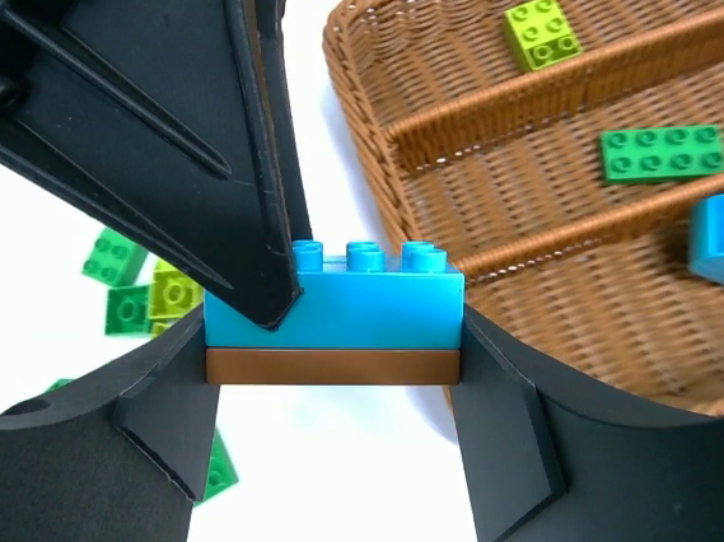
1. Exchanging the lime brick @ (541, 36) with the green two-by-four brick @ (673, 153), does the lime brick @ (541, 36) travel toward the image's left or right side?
right
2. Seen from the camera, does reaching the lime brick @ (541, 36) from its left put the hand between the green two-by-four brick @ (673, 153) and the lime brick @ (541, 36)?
no
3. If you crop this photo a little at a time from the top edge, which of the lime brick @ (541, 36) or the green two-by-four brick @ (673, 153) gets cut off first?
the lime brick
